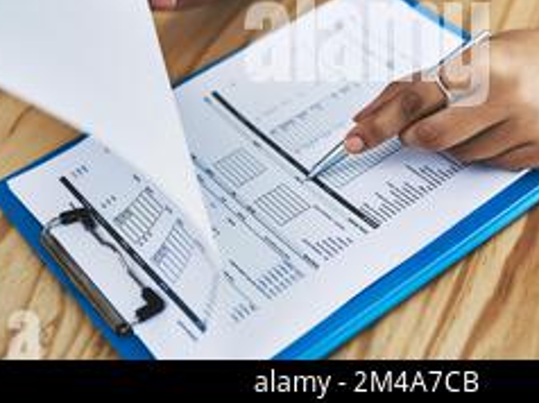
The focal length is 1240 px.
**Question:** How far is the clipboard clip at (84, 279) from where the picture was taken? No need to be exact.
**Answer:** About 24 in.

**Question:** Find the distance between the blue clipboard at (388, 281) and the clipboard clip at (84, 279). No need to be exact.
**Answer:** About 6 in.

**Question:** Where along the depth axis is the blue clipboard at (388, 281), counting from the camera? No need to be exact.
**Answer:** About 24 in.

